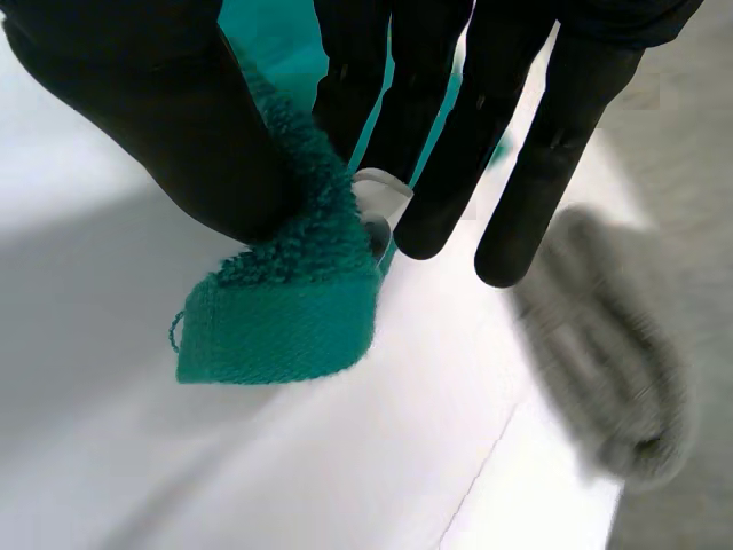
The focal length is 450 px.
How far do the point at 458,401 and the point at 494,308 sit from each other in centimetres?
7.8

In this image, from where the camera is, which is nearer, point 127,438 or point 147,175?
point 127,438

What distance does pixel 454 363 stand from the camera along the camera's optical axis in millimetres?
273

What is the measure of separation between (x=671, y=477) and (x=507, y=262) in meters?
0.25

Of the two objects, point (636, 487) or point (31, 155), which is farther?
point (636, 487)

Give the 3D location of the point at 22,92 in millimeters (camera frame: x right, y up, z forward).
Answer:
(-128, 68, 169)

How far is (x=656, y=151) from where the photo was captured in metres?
0.58

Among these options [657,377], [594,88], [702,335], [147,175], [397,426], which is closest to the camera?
[594,88]

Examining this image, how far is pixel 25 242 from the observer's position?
6.11 inches

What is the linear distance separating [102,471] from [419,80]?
16.3 cm

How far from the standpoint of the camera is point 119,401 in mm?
160

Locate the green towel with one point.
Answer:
(288, 308)

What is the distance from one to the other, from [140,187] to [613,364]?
0.954ft

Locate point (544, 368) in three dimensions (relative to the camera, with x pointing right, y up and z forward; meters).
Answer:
(0.128, -0.068, 0.317)

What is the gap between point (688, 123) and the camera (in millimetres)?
543

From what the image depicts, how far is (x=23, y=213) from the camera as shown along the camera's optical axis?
157 mm

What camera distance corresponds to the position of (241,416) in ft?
0.60

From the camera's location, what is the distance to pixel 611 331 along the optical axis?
11.61 inches
